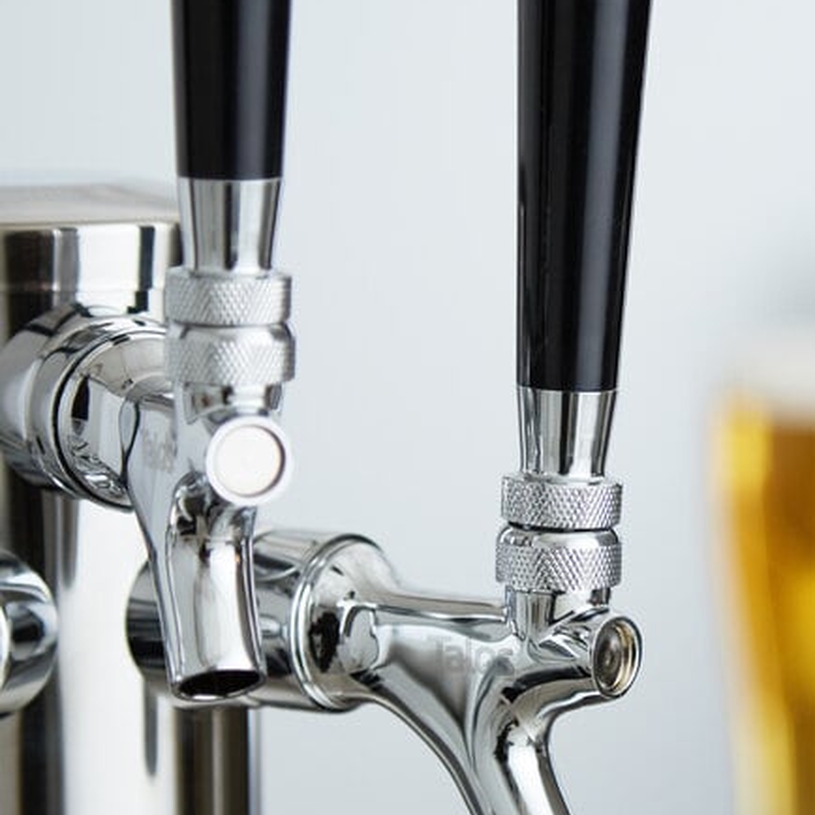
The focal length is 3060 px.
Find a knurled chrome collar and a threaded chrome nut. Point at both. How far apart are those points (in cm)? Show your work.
Knurled chrome collar: pixel (228, 327), depth ≈ 62.8 cm
Threaded chrome nut: pixel (230, 355), depth ≈ 62.6 cm
Offset across the image ≈ 0.6 cm
Depth offset = 62.8 − 62.6 = 0.2 cm
Straight-line distance = √(offset across the image² + depth offset²) = √(0.6² + 0.2²) = 0.6 cm
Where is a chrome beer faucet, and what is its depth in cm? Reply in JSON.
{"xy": [541, 506], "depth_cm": 66.9}
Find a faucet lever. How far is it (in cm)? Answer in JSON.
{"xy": [569, 275], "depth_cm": 66.0}
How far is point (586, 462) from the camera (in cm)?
67.3
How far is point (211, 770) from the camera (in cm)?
75.6
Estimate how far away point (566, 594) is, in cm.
66.8
